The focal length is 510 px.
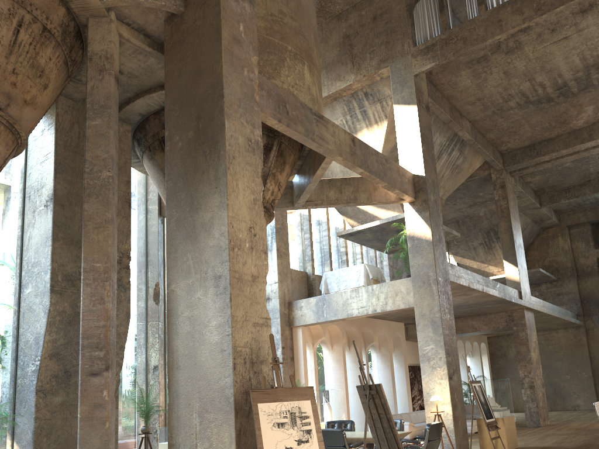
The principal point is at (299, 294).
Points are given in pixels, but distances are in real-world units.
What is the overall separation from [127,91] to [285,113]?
2.59m

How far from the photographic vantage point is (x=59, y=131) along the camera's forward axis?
8.04 m

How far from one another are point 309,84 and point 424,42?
464 cm

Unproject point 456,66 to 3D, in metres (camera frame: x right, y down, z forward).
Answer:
(3.97, -5.74, 13.00)

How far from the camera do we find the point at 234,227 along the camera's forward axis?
5638 mm

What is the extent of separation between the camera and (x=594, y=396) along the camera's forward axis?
923 inches

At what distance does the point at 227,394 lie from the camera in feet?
17.3

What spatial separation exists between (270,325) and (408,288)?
275 inches

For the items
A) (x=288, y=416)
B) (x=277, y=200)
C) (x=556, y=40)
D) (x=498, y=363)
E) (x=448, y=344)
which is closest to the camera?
(x=288, y=416)

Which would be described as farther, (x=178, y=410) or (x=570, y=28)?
(x=570, y=28)

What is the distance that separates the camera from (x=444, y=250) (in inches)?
470

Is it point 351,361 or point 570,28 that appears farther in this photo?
point 351,361

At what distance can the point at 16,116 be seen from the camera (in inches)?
247

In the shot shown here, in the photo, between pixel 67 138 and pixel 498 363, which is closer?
pixel 67 138

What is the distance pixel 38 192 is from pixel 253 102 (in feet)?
13.4

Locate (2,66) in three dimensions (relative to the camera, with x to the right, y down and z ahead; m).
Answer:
(-3.39, -2.60, 5.87)

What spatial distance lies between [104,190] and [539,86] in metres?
12.7

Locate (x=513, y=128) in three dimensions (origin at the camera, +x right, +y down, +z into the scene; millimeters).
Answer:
(6821, -5255, 16356)

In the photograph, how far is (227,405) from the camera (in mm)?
5258

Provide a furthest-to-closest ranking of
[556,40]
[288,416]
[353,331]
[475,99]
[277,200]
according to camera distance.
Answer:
[353,331], [475,99], [556,40], [277,200], [288,416]

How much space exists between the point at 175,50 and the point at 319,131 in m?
3.13

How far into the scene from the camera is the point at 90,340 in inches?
227

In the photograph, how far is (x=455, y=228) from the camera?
77.8 feet
